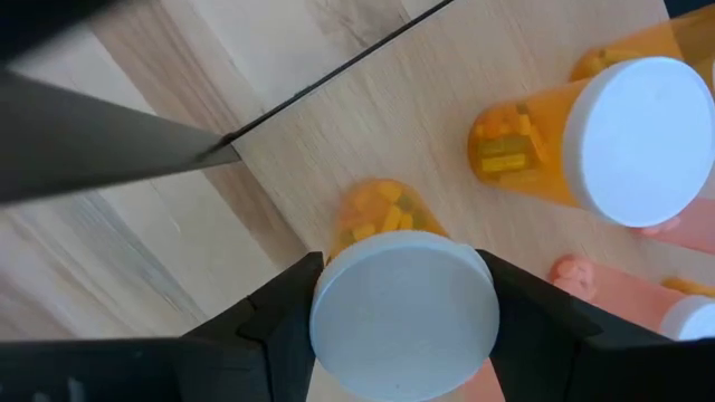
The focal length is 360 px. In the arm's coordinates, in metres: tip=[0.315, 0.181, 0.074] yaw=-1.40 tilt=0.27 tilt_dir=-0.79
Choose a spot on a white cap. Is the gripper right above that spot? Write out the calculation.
White cap: pixel (404, 316)
Going straight down, the gripper lands at: (394, 267)
Offset right in the picture ≈ -0.008 m, after correcting for the viewing angle (in raw pixels, the point is right of the landing spot)
Offset up in the picture ≈ 0.002 m
Picture right, in the arm's axes = (cos(yaw), sin(yaw)) = (cos(-1.40), sin(-1.40)) = (0.170, -0.985)
Picture up, in the arm's axes = (-sin(yaw), cos(yaw)) = (0.985, 0.170)
Move = offset right · picture right + offset up · picture up = -0.008 · (0.170, -0.985) + 0.002 · (0.985, 0.170) = (0.001, 0.008) m
Target = tip + move = (0.315, 0.181) + (0.001, 0.008) = (0.316, 0.189) m
Length of the move = √(0.001² + 0.008²) = 0.008 m
Lined up (within 0.02 m)? 0.008 < 0.02, so yes
